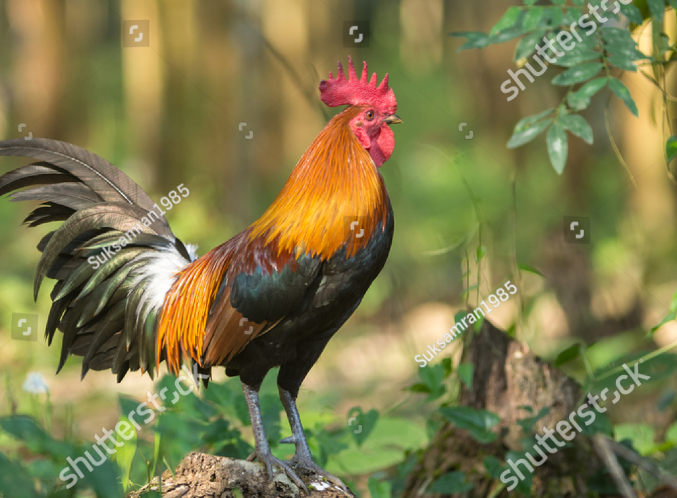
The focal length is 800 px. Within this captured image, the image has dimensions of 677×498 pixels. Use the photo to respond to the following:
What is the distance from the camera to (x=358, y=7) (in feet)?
102

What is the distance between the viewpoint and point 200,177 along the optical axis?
14.3m

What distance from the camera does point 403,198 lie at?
1469cm

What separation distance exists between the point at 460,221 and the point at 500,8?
558 centimetres

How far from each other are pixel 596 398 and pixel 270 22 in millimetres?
12883

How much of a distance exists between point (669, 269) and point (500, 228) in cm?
239

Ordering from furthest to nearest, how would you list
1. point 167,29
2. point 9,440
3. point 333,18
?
point 333,18
point 167,29
point 9,440

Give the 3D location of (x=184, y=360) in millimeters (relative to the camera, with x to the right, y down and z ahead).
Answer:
(-612, 444, 3217)

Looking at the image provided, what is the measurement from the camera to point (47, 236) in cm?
328

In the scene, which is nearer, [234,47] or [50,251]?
[50,251]

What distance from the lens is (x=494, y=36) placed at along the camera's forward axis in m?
3.12

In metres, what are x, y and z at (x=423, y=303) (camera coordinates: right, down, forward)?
(1.05, 0.67, 9.84)

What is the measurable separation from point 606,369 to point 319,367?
14.7 feet

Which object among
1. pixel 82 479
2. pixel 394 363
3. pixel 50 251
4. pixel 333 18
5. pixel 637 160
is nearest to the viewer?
pixel 82 479

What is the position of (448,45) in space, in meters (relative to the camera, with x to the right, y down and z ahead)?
(3.49, -6.41, 25.36)

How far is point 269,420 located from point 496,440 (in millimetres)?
1046

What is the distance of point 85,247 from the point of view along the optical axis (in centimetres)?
323

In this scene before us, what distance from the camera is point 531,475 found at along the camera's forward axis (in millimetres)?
3556

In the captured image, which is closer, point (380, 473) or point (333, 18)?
point (380, 473)

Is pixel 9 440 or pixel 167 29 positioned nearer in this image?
pixel 9 440

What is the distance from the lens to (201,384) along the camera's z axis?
11.5 feet

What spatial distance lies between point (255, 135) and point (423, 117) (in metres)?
7.20

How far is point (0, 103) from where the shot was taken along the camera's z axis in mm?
15875
